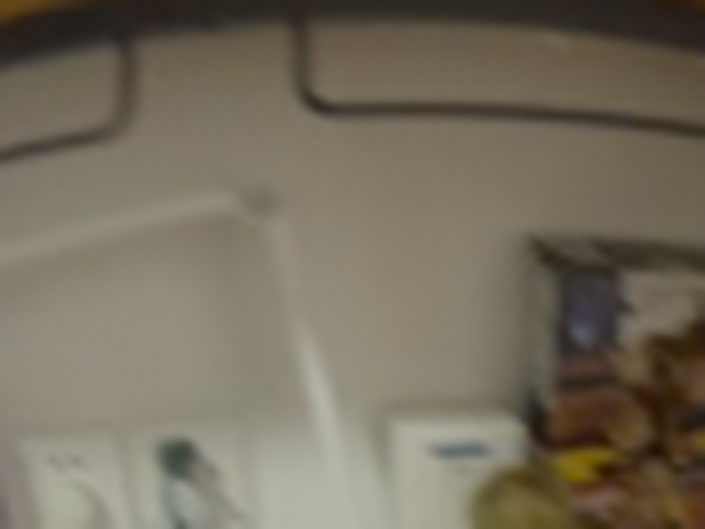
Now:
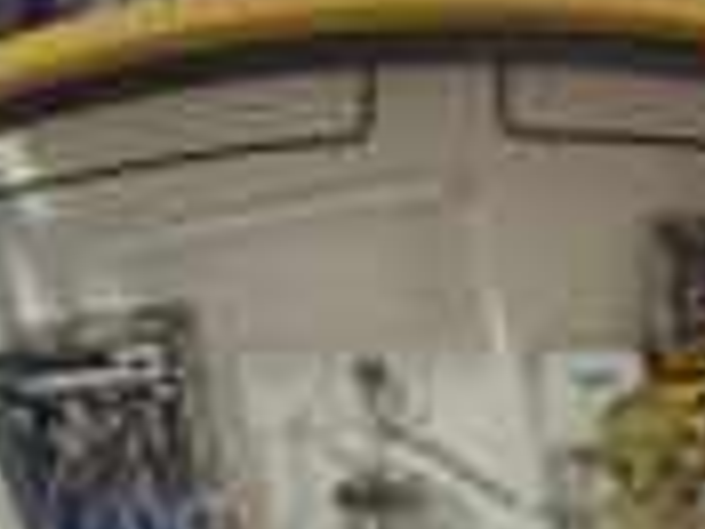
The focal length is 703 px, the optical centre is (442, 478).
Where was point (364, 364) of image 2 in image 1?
[170, 447]
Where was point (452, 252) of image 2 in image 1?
[272, 297]
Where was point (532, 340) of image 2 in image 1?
[376, 406]
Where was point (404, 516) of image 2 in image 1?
out of view
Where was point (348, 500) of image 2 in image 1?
out of view
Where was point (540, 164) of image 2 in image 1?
[381, 177]
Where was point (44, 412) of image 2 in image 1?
out of view
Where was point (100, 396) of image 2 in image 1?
out of view
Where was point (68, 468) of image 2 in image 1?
out of view
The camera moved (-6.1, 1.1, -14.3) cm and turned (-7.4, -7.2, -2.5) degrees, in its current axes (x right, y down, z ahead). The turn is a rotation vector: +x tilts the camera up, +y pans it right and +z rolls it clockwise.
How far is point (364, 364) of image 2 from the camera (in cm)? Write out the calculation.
Match in image 1: (170, 447)
Lens distortion: too large to triangulate
Estimated depth ≈ 63.7 cm
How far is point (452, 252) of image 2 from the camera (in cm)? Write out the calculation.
Match in image 1: (272, 297)
Lens distortion: too large to triangulate
Estimated depth ≈ 59.5 cm
